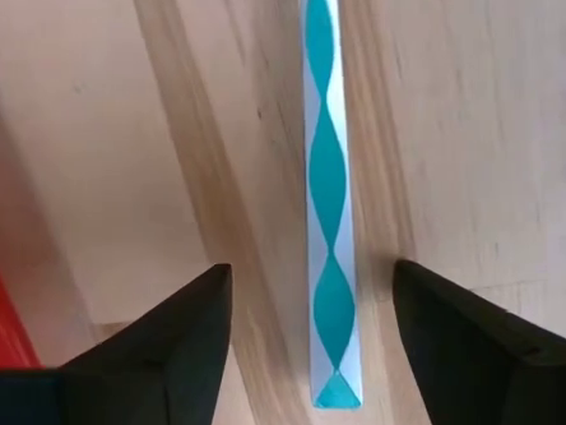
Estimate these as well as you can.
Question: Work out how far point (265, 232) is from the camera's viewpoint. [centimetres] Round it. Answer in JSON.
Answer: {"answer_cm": 10}

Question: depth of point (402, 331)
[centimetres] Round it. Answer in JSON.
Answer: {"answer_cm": 10}

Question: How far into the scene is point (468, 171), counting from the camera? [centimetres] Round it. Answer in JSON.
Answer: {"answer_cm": 9}

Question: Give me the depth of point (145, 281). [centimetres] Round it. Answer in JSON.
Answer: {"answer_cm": 11}

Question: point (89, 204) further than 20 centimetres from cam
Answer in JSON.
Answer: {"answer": false}

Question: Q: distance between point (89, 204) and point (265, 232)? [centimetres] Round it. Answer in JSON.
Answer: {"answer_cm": 4}

